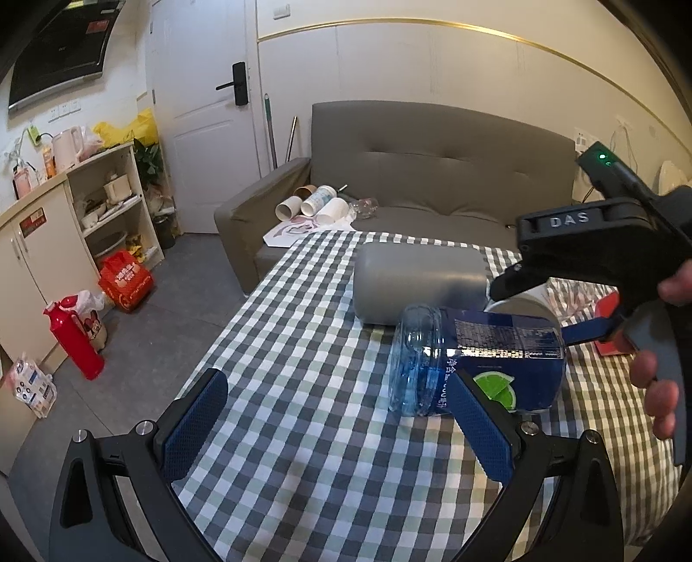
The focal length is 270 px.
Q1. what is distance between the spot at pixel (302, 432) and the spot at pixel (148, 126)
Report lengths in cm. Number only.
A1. 183.9

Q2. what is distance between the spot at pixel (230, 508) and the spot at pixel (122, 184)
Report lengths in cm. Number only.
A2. 172.4

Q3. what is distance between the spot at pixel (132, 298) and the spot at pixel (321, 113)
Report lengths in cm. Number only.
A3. 122.1

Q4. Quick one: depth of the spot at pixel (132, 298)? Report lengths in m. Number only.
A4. 1.022

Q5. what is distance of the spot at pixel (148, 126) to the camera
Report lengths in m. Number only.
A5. 1.067

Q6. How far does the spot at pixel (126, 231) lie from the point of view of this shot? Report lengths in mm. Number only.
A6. 1176

